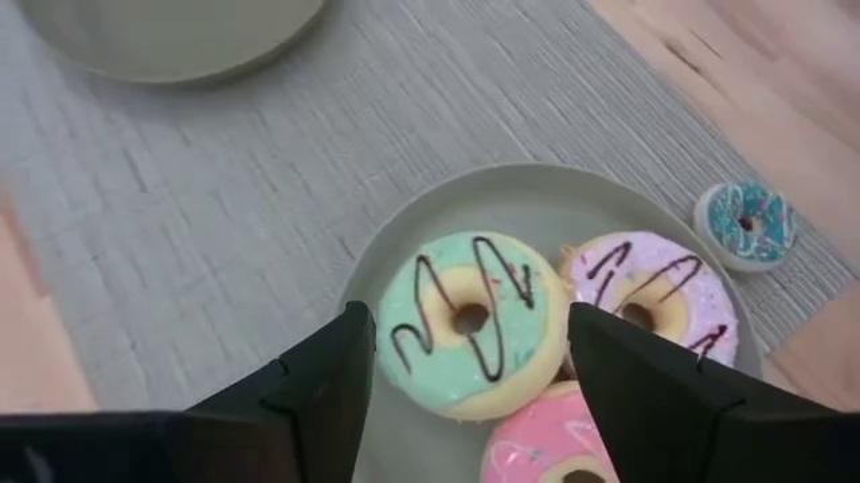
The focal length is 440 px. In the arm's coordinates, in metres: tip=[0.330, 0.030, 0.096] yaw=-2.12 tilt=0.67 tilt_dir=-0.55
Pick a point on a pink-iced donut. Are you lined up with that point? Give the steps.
Pink-iced donut: at (544, 447)
Spot straight below the gripper: (458, 341)
Gap right in the picture ≈ 0.033 m
Gap up in the picture ≈ -0.038 m
Picture right, in the arm's axes = (cos(yaw), sin(yaw)) = (cos(-2.12), sin(-2.12)) = (-0.522, -0.853)
Picture up, in the arm's axes = (-sin(yaw), cos(yaw)) = (0.853, -0.522)
Move = gap right × picture right + gap up × picture up = 0.033 × (-0.522, -0.853) + (-0.038) × (0.853, -0.522) = (-0.050, -0.008) m
Target = tip + move = (0.330, 0.030) + (-0.050, -0.008) = (0.280, 0.022) m
Length of the move = √((-0.050)² + (-0.008)²) = 0.051 m
Lined up (within 0.02 m)? 0.051 ≥ 0.02, so no
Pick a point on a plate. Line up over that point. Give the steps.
Plate: at (551, 205)
Spot straight below the gripper: (458, 341)
Gap right in the picture ≈ 0.052 m
Gap up in the picture ≈ 0.075 m
Picture right, in the arm's axes = (cos(yaw), sin(yaw)) = (cos(-2.12), sin(-2.12)) = (-0.522, -0.853)
Picture up, in the arm's axes = (-sin(yaw), cos(yaw)) = (0.853, -0.522)
Move = gap right × picture right + gap up × picture up = 0.052 × (-0.522, -0.853) + 0.075 × (0.853, -0.522) = (0.037, -0.084) m
Target = tip + move = (0.330, 0.030) + (0.037, -0.084) = (0.367, -0.054) m
Length of the move = √(0.037² + (-0.084)²) = 0.092 m
Lined up before the move (within 0.02 m)? 0.092 ≥ 0.02, so no
